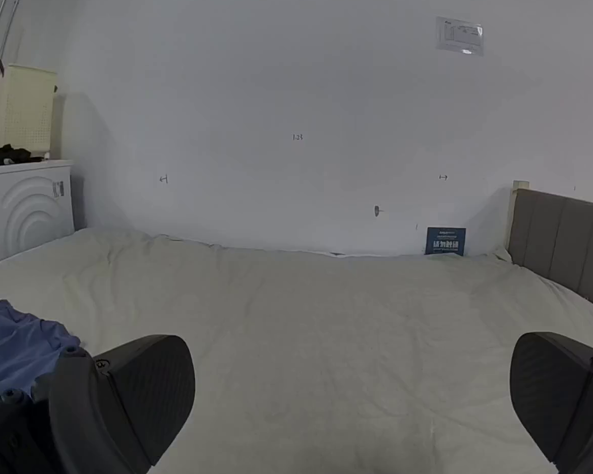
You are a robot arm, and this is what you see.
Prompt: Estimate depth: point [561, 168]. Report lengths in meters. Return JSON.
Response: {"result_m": 0.921}

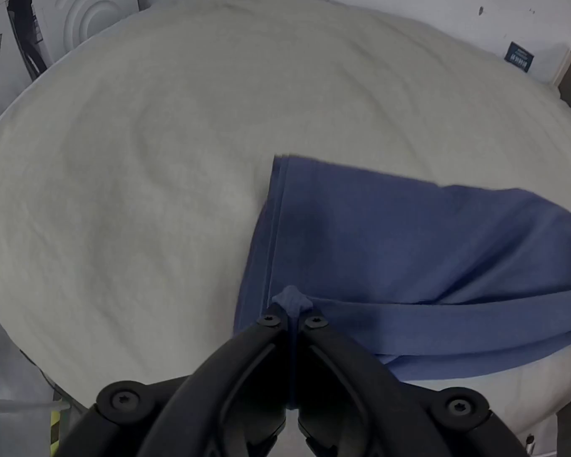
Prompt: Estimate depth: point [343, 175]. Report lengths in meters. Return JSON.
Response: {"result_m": 0.158}

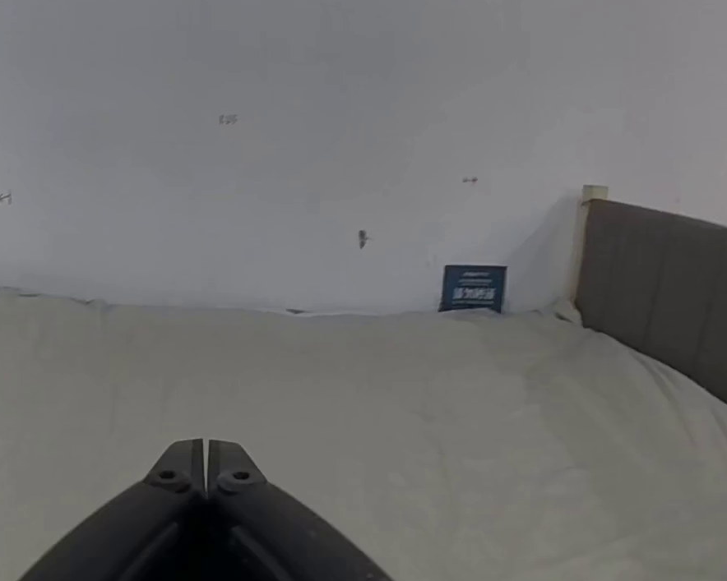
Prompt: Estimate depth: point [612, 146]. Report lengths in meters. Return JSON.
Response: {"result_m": 1.207}

